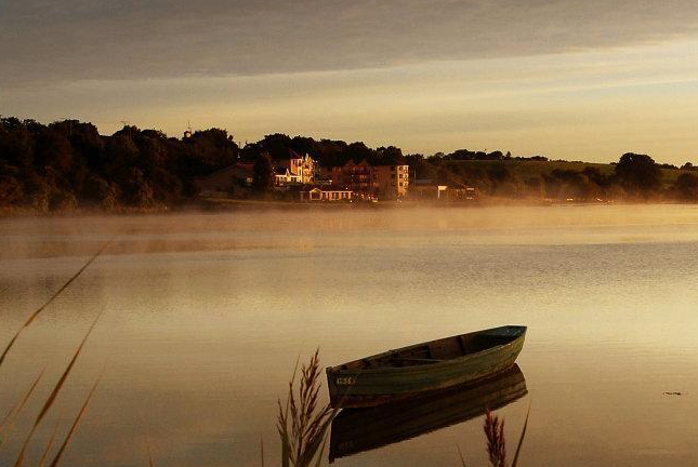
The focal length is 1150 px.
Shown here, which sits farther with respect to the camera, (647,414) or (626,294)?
(626,294)

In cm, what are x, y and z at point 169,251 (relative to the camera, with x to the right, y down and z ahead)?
(-1042, 118, 7069)

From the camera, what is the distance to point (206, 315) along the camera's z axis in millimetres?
35670

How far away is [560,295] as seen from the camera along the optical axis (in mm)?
40925

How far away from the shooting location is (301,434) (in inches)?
116

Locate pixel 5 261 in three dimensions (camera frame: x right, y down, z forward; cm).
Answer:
(-1749, 160, 6321)

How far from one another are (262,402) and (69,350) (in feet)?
30.5

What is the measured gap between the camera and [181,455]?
15.8 metres

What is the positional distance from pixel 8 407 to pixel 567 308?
66.9 feet

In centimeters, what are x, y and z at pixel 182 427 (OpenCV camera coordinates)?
(-253, 300, 1810)

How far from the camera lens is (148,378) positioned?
77.3 feet

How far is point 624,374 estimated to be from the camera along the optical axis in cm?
2246

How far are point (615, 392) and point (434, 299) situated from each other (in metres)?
20.2

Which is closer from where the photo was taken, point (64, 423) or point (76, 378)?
point (64, 423)

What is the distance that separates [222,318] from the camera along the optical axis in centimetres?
3465

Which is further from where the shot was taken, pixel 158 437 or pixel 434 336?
pixel 434 336

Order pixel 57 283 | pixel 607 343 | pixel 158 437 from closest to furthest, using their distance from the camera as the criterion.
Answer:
pixel 158 437 < pixel 607 343 < pixel 57 283

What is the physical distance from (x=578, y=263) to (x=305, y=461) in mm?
55910

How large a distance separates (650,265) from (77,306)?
27.6m

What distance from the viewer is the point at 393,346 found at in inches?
1119

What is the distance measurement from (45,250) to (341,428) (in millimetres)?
56014

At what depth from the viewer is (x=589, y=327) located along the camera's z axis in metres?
31.0

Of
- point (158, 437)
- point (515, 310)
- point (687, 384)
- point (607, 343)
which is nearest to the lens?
point (158, 437)
